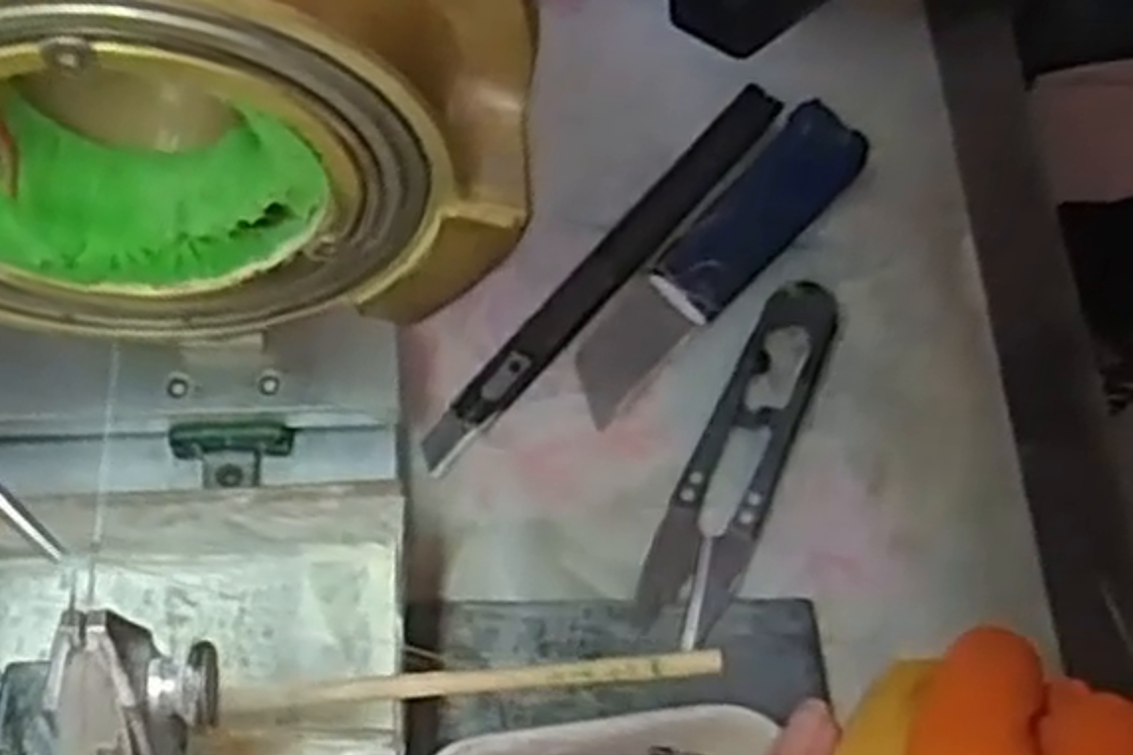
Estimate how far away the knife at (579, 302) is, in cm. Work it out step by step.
Edge pixels: (769, 95), (426, 460)
Physical span across the view ≈ 12.9 cm
Span in the image = √((769 − 426)² + (460 − 95)²) = 501 px
Focal length ≈ 1370 px
Depth = focal length × physical span / span in the image = 1370 × 12.9 / 501 = 35.3 cm
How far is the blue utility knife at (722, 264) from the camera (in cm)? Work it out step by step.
Edge pixels: (844, 122), (587, 400)
Physical span across the view ≈ 9.8 cm
Span in the image = √((844 − 587)² + (400 − 122)²) = 379 px
Depth = focal length × physical span / span in the image = 1370 × 9.8 / 379 = 35.4 cm
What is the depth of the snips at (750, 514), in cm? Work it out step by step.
Edge pixels: (830, 292), (682, 646)
Physical span across the view ≈ 9.3 cm
Span in the image = √((830 − 682)² + (646 − 292)²) = 384 px
Depth = focal length × physical span / span in the image = 1370 × 9.3 / 384 = 33.2 cm
